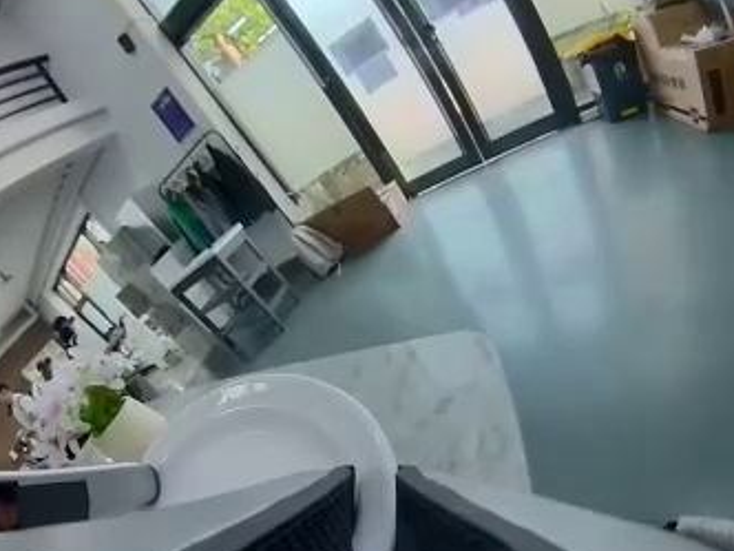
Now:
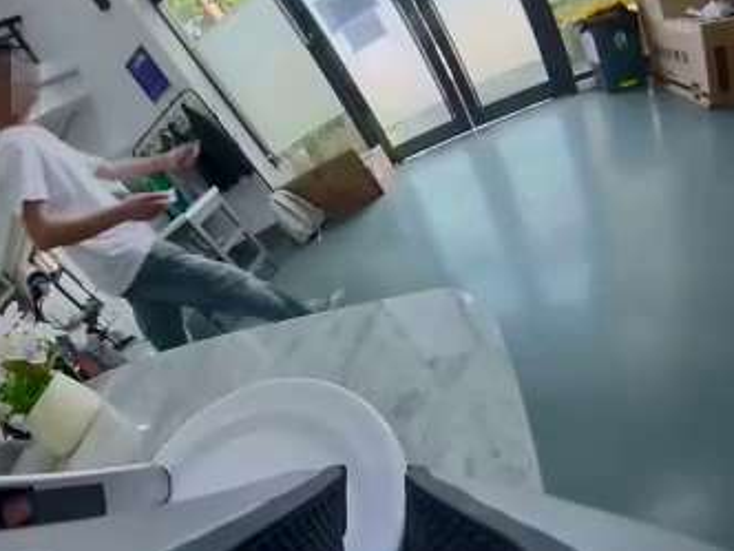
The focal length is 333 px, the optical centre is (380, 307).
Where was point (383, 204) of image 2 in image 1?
[399, 238]
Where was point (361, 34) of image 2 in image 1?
[374, 76]
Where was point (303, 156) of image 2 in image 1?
[322, 192]
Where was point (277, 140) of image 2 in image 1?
[297, 178]
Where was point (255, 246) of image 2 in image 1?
[277, 279]
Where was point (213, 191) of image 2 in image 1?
[237, 227]
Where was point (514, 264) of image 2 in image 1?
[525, 293]
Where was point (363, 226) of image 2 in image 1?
[381, 259]
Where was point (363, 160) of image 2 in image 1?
[379, 196]
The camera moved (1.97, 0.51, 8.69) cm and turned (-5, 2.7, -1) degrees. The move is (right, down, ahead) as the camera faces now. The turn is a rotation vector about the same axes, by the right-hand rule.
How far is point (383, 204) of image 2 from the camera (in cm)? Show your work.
Same point in image 1: (399, 238)
Lens distortion: small
Corrected for the turn = (399, 238) rotated by (5, -2.7, 1) degrees = (385, 207)
Disparity in y = 207 - 204 = 3 px, too small to triangulate
Estimated depth ≈ 229.7 cm
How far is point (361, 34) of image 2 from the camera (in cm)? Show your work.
Same point in image 1: (374, 76)
Lens distortion: too large to triangulate
Estimated depth ≈ 208.1 cm
